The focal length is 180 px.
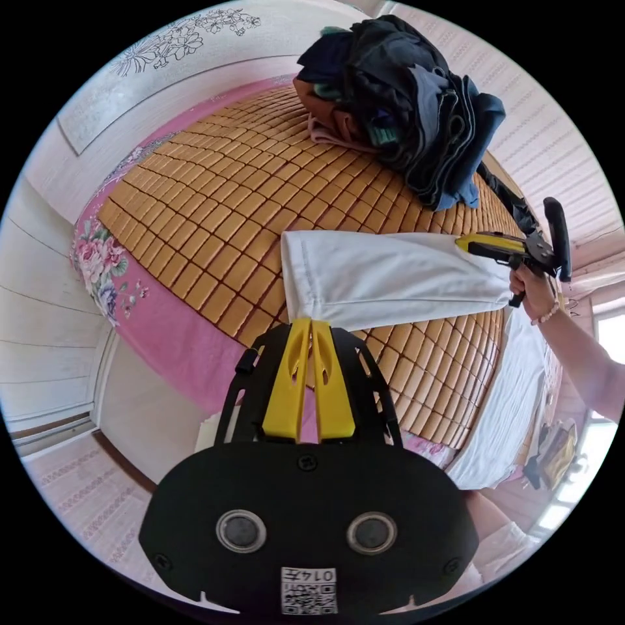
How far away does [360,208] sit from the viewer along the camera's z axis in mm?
257

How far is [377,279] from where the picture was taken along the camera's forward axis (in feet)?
0.751

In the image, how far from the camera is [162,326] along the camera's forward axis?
186 mm

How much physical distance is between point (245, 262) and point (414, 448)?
384 mm

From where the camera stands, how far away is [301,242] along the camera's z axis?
0.217 metres

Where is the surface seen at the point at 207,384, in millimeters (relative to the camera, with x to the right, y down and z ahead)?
(-130, 77, 190)

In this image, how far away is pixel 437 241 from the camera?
0.263 meters

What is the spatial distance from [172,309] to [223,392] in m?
0.122

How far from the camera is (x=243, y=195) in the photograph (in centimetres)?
22.3

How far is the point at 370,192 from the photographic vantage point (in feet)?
0.874

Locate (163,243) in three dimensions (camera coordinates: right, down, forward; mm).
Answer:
(-215, -108, 193)

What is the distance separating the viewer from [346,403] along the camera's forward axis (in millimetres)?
69

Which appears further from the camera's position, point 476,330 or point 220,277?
point 476,330

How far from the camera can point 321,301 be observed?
0.724 ft

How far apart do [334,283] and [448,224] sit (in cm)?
32.0

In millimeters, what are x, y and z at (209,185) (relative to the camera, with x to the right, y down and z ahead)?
(-167, -213, 215)

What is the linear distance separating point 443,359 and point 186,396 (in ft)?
1.252

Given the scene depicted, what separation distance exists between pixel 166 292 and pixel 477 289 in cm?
50.8

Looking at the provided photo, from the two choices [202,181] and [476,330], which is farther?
[476,330]

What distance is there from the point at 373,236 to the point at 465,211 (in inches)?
14.39

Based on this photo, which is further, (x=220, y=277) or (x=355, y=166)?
(x=355, y=166)
